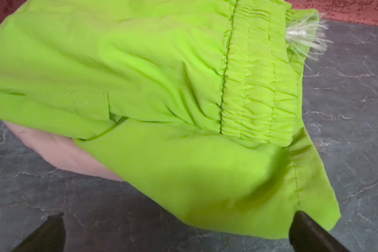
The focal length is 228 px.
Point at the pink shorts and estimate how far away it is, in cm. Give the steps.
Position in the image: (66, 150)
Edges: (59, 169), (68, 137)
Size in the image = sqrt((68 - 59)^2 + (169 - 137)^2) = 33 px
True size: about 2.5 cm
Depth = focal length * true size / size in the image = 228 * 2.5 / 33 = 17.3 cm
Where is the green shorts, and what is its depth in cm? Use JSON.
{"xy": [136, 52], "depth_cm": 15.7}
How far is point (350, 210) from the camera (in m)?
0.184
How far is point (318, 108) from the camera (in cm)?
25.4
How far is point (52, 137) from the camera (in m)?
0.167
